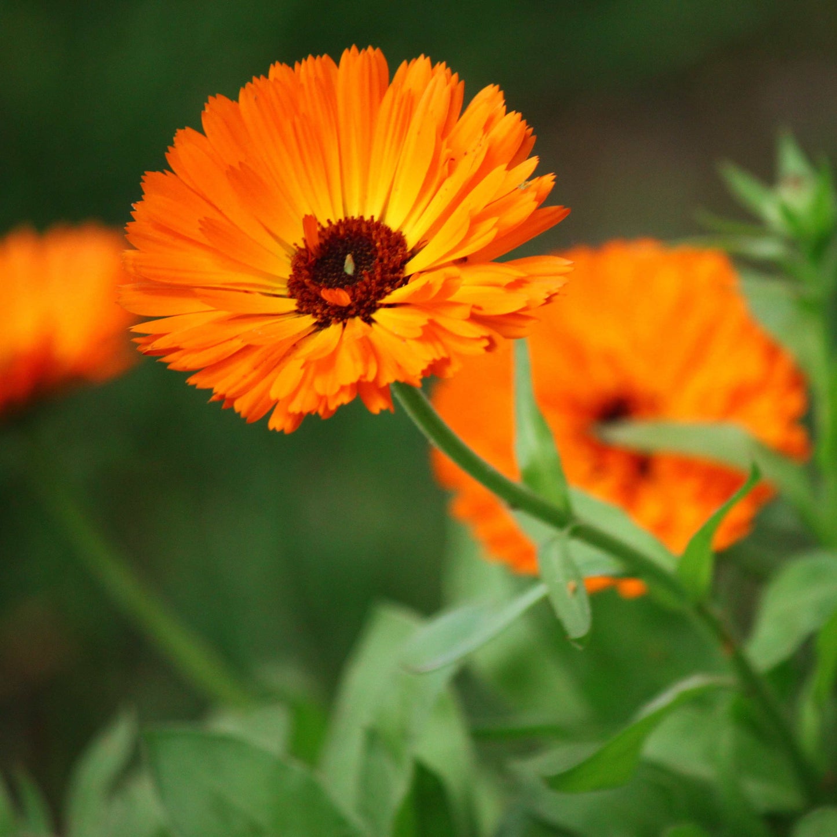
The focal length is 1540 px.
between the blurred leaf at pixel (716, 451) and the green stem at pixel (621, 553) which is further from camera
the blurred leaf

